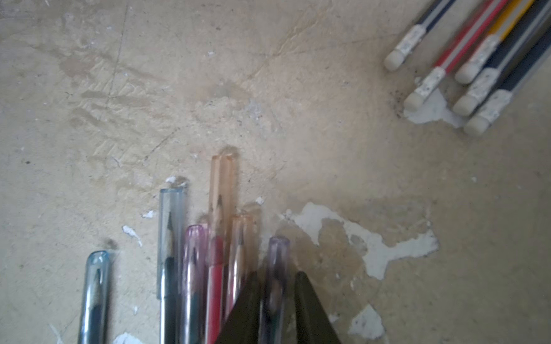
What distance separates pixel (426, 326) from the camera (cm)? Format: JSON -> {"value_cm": 9.5}
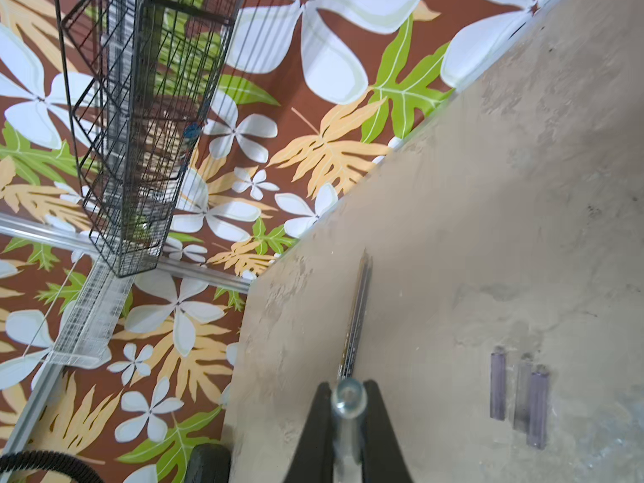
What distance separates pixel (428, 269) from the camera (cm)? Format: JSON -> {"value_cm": 32.8}
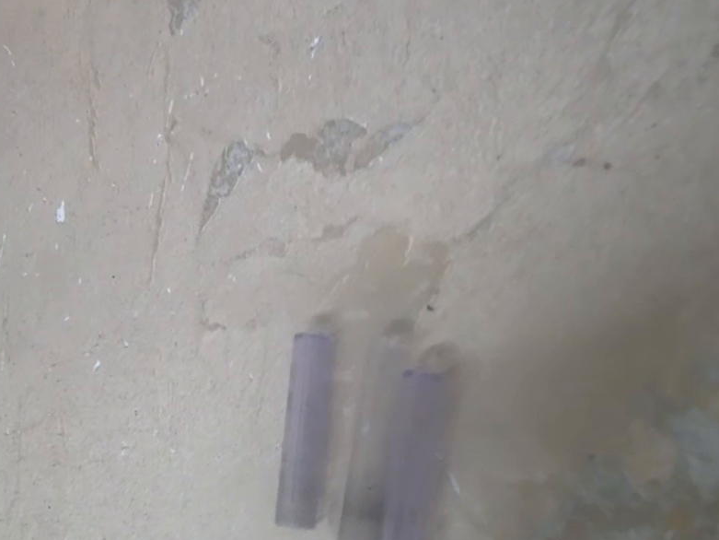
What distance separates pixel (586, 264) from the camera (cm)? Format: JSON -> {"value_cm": 14.2}
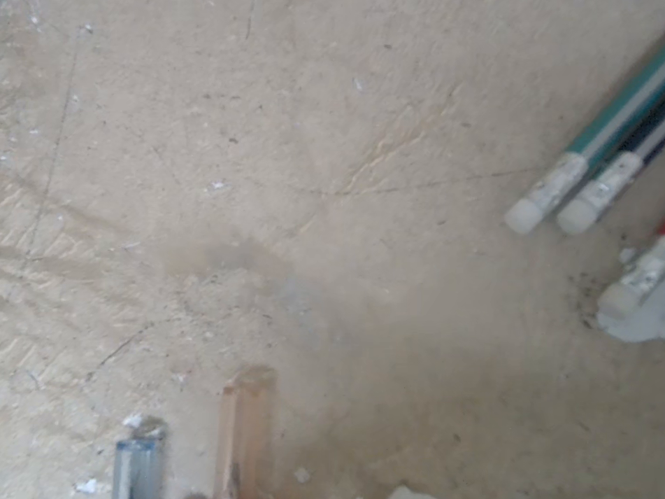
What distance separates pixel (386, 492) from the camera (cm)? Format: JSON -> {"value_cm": 11.1}
